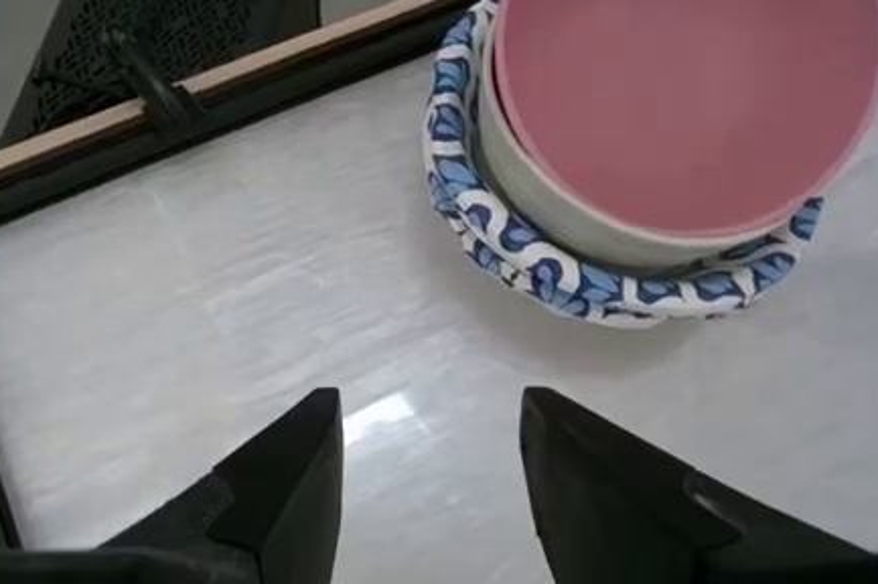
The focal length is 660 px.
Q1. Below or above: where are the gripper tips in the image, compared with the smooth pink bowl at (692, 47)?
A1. below

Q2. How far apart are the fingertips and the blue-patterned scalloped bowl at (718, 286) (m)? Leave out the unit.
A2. 0.216

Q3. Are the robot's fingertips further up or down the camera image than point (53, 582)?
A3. up

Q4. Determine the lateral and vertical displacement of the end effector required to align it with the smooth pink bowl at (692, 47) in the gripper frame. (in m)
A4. right: 0.133 / up: 0.064

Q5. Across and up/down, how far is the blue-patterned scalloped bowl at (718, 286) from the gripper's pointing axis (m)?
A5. right: 0.135 / down: 0.032

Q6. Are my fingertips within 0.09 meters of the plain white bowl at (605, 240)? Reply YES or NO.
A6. NO

